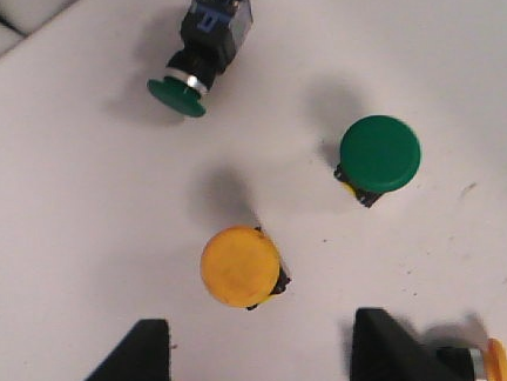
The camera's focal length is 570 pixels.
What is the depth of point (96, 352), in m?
0.36
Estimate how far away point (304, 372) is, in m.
0.34
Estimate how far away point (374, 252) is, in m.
0.34
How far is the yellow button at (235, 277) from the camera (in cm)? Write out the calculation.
Actual size ≈ 3.7 cm
Opposite edges: (227, 304), (252, 228)
Size in the image = √((252 - 227)² + (304 - 228)²) = 80 px
Distance = focal length · actual size / size in the image = 570 · 3.7 / 80 = 26.4 cm
